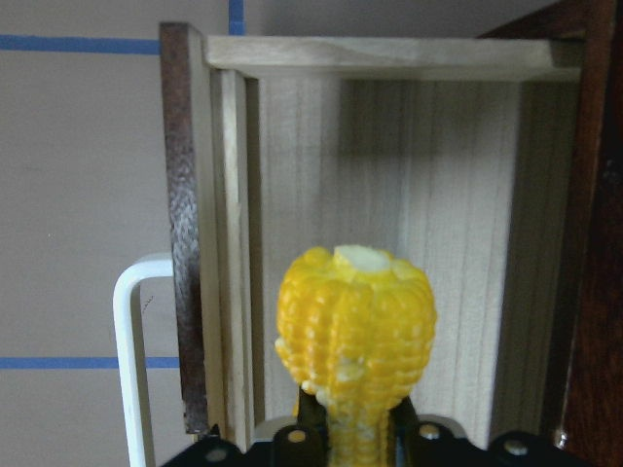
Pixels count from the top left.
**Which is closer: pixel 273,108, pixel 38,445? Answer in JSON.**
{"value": "pixel 273,108"}

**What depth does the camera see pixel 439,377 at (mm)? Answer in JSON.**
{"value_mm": 247}

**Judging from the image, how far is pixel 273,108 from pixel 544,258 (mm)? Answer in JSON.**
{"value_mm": 157}

